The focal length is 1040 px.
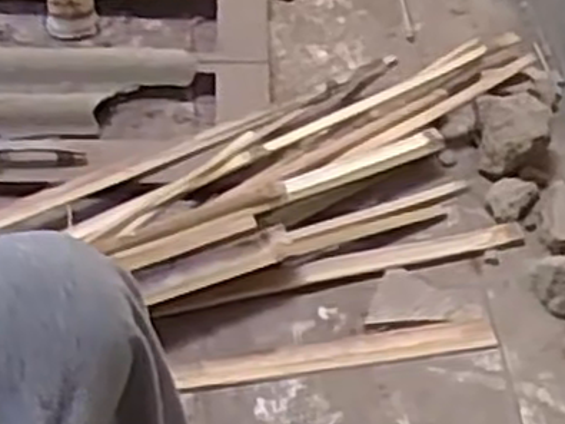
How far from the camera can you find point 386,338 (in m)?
1.065

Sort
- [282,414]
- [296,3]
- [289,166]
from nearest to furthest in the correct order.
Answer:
1. [282,414]
2. [289,166]
3. [296,3]

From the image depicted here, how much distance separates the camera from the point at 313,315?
42.42 inches

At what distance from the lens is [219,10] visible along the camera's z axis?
1397mm

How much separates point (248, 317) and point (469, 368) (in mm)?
227

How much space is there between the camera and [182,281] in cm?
104.1

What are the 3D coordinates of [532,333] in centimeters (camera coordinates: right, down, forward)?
(25.4, 12.2, 106.7)

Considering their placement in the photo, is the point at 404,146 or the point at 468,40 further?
the point at 468,40

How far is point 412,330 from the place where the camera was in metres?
1.072

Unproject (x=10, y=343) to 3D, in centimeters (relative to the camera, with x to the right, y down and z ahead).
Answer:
(-12.1, 5.8, 46.6)

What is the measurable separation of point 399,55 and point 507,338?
1.479 feet

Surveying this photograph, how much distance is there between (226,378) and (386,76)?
47.2cm

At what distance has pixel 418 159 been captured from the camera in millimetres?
1220

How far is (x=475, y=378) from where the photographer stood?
3.421 feet

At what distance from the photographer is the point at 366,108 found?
4.165ft

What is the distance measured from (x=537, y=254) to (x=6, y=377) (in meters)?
0.785

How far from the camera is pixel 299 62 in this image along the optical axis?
53.16 inches

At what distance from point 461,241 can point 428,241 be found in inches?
1.43

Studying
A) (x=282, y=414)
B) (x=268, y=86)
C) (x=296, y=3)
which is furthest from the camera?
(x=296, y=3)

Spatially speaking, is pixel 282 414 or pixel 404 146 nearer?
pixel 282 414

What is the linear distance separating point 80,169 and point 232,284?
0.237m

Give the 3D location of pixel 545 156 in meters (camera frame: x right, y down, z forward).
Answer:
(0.302, -0.063, 1.199)
